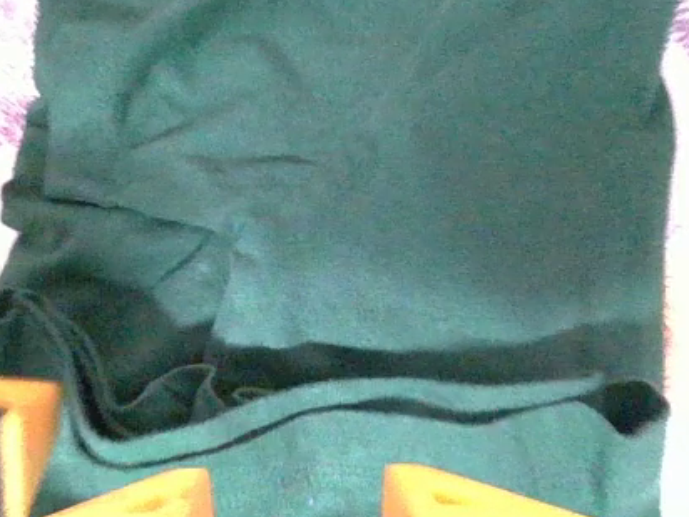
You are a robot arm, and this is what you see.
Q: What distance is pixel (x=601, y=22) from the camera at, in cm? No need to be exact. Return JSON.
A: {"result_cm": 20}
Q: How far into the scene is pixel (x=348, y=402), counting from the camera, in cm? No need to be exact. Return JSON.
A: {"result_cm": 18}
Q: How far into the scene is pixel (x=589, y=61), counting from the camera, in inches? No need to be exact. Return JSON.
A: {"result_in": 8}
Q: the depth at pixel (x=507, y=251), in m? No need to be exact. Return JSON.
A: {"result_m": 0.19}
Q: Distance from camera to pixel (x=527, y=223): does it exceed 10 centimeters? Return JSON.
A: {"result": true}
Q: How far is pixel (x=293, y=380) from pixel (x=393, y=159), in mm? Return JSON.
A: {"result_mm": 71}
